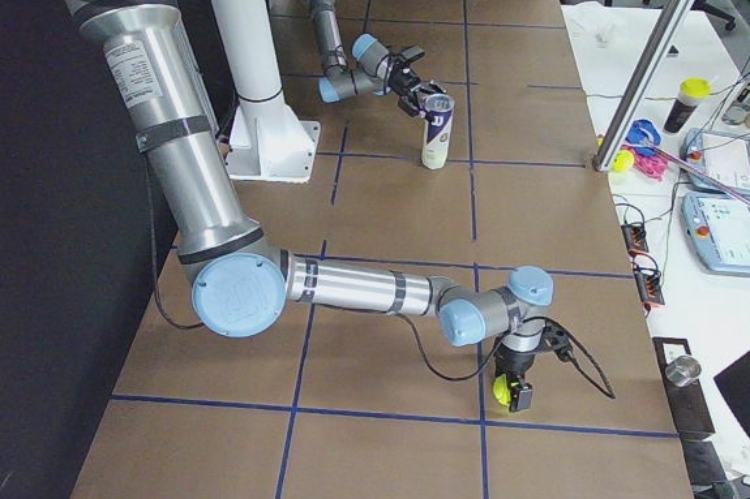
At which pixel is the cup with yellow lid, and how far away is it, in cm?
(691, 90), 156.4 cm
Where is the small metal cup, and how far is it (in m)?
(684, 370), 1.085 m
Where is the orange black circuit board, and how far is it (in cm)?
(634, 233), 138.1 cm
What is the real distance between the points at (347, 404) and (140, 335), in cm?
51.7
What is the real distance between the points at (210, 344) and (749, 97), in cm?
193.0
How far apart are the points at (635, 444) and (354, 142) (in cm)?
111.1
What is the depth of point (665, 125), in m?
1.710
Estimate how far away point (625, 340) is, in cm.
111.6
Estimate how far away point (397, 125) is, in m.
1.559
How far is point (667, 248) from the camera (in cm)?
139.7
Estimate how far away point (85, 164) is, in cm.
100.9
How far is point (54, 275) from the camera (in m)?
0.950
